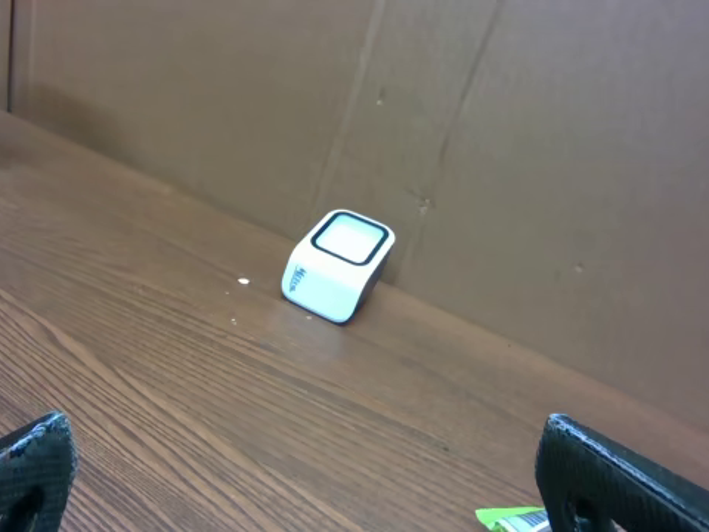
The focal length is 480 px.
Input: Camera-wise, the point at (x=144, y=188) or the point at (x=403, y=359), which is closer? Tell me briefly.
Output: I'd say the point at (x=403, y=359).
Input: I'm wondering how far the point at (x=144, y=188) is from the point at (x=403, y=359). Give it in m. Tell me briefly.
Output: Estimated: 0.485 meters.
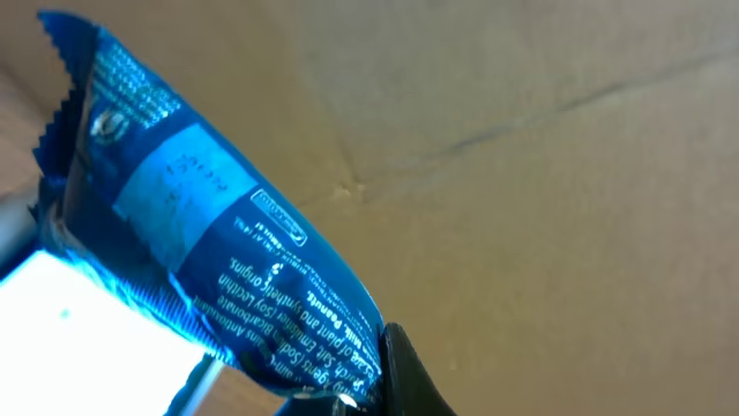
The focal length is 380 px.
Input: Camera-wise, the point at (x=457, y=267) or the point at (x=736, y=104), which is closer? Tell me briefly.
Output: I'd say the point at (x=736, y=104).
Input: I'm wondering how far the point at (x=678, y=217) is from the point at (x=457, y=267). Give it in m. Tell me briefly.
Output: Estimated: 0.117 meters.
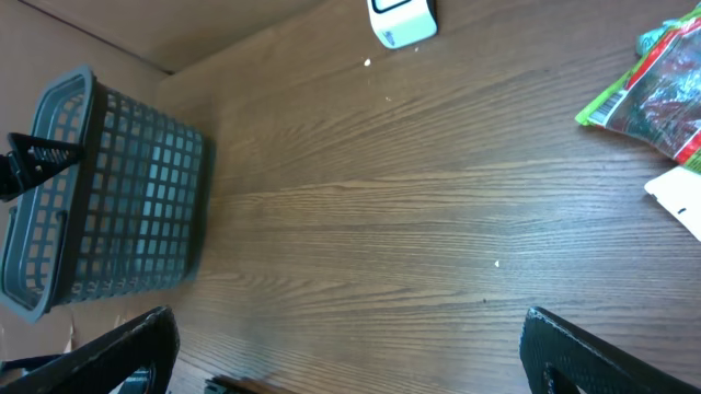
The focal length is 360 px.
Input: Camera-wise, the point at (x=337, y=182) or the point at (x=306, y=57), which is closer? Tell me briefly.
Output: I'd say the point at (x=337, y=182).
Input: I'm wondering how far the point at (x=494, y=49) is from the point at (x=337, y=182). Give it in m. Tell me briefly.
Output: Estimated: 0.304 meters.
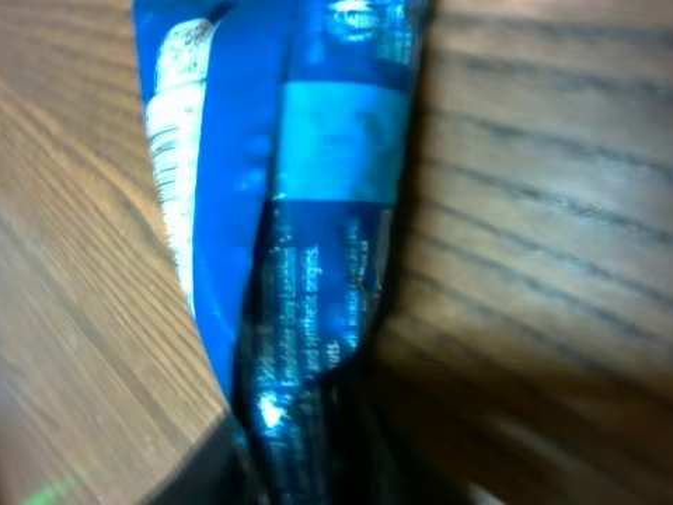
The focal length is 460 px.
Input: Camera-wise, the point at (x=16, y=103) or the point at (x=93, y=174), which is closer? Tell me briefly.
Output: I'd say the point at (x=93, y=174).
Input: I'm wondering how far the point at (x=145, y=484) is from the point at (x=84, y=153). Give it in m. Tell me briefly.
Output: Estimated: 0.133 meters.
